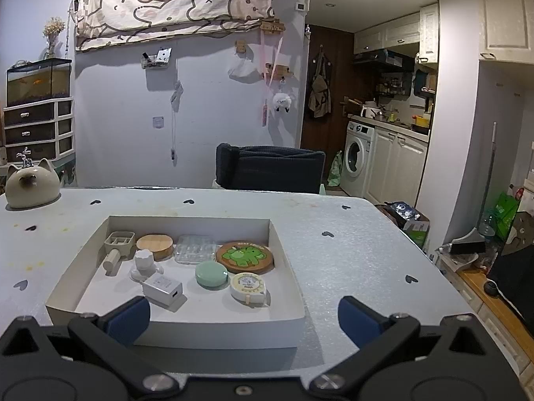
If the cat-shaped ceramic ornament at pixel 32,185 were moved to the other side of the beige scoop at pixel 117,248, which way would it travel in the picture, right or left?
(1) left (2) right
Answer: 2
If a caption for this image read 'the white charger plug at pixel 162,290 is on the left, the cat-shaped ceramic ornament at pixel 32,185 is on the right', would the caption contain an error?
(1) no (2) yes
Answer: 2
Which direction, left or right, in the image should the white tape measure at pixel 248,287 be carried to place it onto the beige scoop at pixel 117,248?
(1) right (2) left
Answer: 2
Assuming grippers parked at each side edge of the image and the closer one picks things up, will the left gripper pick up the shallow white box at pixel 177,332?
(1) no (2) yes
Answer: 2
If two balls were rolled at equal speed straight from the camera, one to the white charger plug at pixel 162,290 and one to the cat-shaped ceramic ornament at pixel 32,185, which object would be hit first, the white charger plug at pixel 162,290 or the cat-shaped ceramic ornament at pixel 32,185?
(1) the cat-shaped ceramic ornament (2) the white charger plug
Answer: 2
